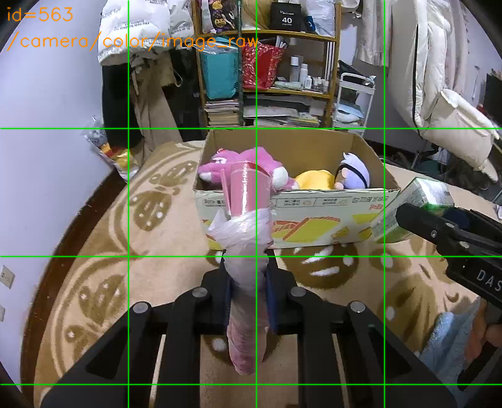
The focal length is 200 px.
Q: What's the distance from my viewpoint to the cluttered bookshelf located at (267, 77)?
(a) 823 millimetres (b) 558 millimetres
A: a
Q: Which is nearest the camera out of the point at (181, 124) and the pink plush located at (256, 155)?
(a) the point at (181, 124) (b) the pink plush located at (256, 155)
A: b
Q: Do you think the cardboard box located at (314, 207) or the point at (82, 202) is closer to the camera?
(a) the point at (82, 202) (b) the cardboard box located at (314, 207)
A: b
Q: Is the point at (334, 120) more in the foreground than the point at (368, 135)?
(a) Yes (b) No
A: a
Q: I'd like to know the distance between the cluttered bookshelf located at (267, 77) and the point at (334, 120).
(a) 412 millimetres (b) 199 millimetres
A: a
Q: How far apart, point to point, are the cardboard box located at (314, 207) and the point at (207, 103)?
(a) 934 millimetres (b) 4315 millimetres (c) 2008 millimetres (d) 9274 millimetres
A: a
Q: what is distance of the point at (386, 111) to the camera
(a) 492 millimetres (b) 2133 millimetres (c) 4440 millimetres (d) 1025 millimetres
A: d
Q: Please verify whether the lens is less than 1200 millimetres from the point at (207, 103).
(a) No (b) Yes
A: b
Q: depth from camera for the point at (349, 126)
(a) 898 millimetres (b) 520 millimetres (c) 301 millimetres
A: a
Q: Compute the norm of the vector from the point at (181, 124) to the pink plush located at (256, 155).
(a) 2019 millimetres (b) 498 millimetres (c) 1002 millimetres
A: c
